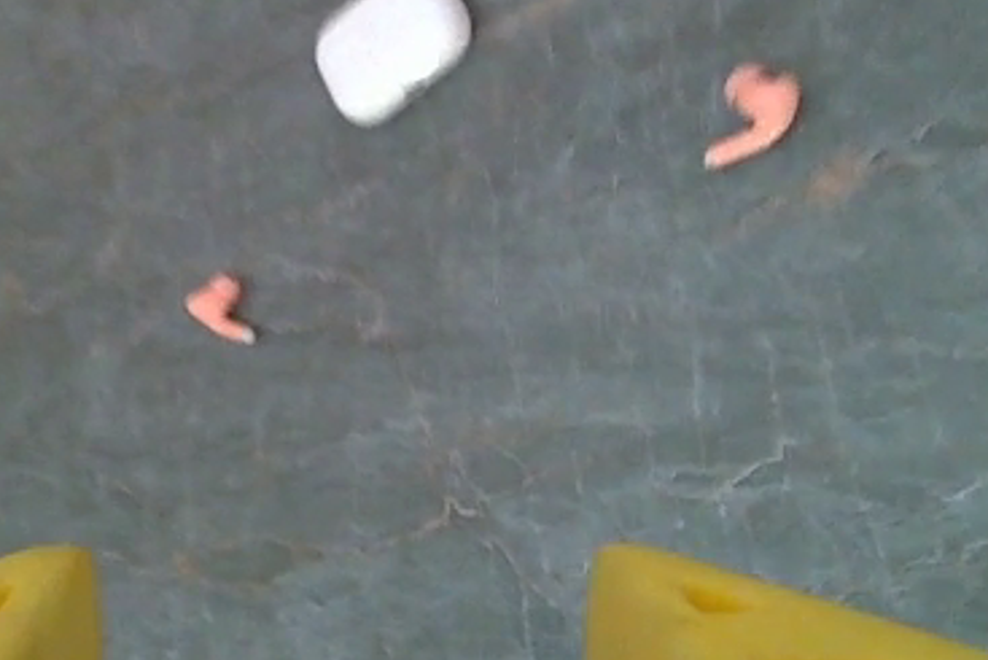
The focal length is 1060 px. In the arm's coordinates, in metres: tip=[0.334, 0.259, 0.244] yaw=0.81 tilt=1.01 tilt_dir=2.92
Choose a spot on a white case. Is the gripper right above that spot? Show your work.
White case: pixel (394, 36)
Where the gripper would land: (921, 590)
Error right in the image ≈ -0.131 m
Error up in the image ≈ 0.186 m
Image right, in the arm's axes = (cos(yaw), sin(yaw)) = (cos(0.81), sin(0.81)) = (0.689, 0.724)
Image up, in the arm's axes = (-sin(yaw), cos(yaw)) = (-0.724, 0.689)
Move = error right × image right + error up × image up = -0.131 × (0.689, 0.724) + 0.186 × (-0.724, 0.689) = (-0.225, 0.033) m
Target = tip + move = (0.334, 0.259) + (-0.225, 0.033) = (0.109, 0.292) m
Distance to move = √((-0.225)² + 0.033²) = 0.227 m
Lined up (within 0.02 m)? 0.227 ≥ 0.02, so no
